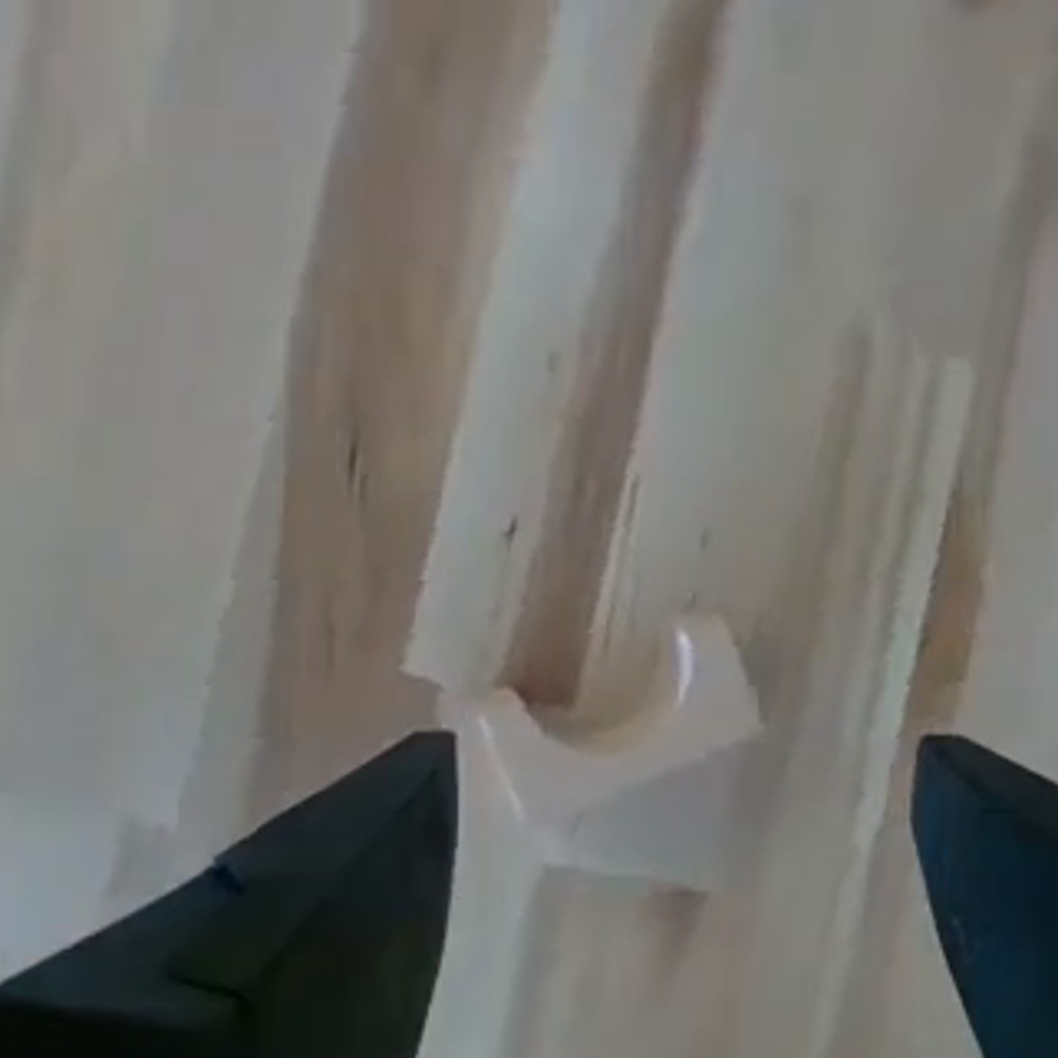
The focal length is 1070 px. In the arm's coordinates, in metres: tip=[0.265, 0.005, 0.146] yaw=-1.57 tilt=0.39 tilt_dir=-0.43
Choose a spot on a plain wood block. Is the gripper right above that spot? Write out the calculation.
Plain wood block: at (598, 739)
Going straight down, the gripper lands at: (538, 683)
Offset right in the image ≈ 0.016 m
Offset up in the image ≈ -0.015 m
Image right, in the arm's axes = (cos(yaw), sin(yaw)) = (cos(-1.57), sin(-1.57)) = (0.001, -1.000)
Image up, in the arm's axes = (-sin(yaw), cos(yaw)) = (1.000, 0.001)
Move = offset right * image right + offset up * image up = 0.016 * (0.001, -1.000) + (-0.015) * (1.000, 0.001) = (-0.015, -0.016) m
New position = tip + move = (0.265, 0.005) + (-0.015, -0.016) = (0.250, -0.011) m
Length of the move = sqrt((-0.015)^2 + (-0.016)^2) = 0.022 m
Lined up (within 0.02 m)? 0.022 >= 0.02, so no
